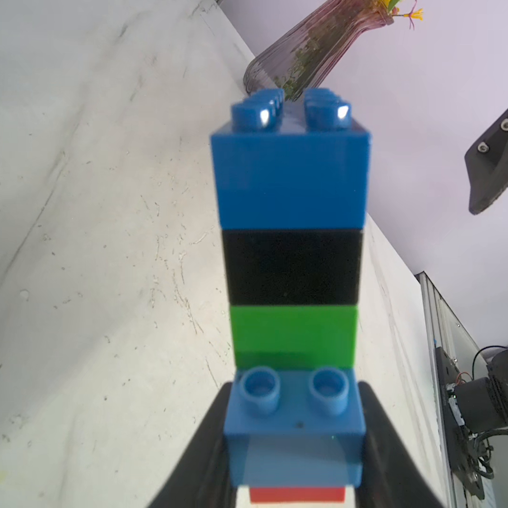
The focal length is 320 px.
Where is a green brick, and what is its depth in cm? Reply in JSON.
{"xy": [281, 337], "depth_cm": 8.0}
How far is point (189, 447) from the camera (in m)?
0.07
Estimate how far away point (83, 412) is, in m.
0.16
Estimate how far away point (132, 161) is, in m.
0.26
